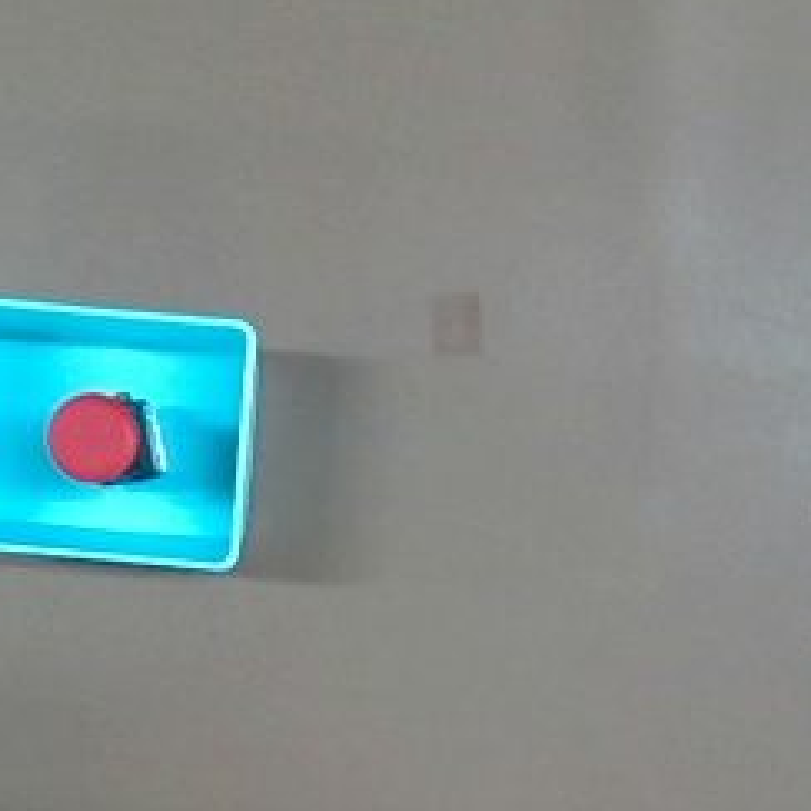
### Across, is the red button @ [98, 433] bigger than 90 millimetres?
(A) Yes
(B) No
B

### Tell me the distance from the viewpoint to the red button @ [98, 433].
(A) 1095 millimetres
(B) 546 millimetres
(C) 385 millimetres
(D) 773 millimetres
B

